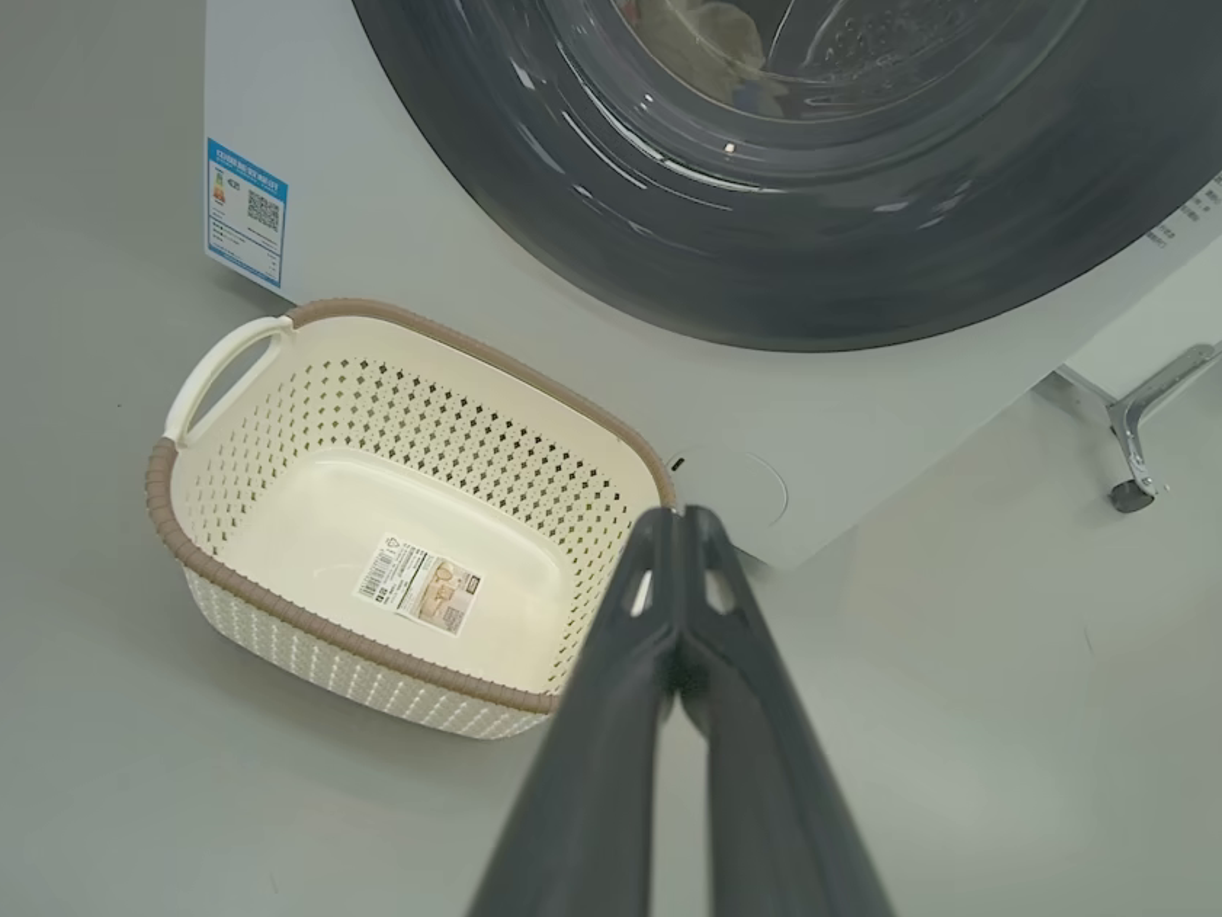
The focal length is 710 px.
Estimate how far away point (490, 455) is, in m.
0.566
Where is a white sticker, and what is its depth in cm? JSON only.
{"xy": [414, 583], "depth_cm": 52.9}
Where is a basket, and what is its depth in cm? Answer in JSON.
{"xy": [401, 493], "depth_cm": 57.0}
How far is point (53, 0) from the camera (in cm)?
74.9
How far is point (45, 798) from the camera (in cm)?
37.2
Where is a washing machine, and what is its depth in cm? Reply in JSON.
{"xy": [782, 166], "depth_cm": 43.7}
